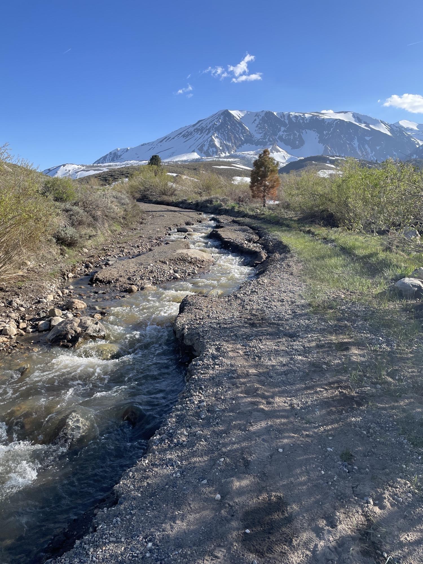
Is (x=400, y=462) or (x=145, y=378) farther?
(x=145, y=378)

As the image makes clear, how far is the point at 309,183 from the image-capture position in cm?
2555

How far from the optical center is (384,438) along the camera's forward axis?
385 centimetres

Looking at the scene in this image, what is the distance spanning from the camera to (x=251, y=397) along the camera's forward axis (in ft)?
15.5

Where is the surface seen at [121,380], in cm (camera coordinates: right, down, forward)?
(-180, 196, 627)

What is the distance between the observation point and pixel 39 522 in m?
3.62

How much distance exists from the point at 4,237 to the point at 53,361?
4080 millimetres

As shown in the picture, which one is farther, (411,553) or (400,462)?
(400,462)

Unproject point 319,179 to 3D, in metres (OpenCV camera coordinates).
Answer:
(8.62, -8.15, 25.02)

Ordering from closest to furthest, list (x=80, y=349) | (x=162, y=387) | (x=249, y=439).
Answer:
(x=249, y=439)
(x=162, y=387)
(x=80, y=349)

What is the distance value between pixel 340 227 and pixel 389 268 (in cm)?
677

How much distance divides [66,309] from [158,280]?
3.76 metres

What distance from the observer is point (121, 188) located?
147 ft

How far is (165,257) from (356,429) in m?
11.9

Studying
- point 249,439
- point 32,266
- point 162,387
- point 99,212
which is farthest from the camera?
point 99,212

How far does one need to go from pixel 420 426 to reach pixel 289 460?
175 cm

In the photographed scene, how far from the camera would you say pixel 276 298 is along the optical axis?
348 inches

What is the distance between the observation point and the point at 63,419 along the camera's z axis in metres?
5.10

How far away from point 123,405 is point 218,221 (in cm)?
2477

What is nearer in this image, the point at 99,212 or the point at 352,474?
the point at 352,474

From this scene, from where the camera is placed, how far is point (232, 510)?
10.3 ft

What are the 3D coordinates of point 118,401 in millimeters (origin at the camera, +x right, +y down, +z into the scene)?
(-1674, 2144, 5633)

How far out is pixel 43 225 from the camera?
998 cm
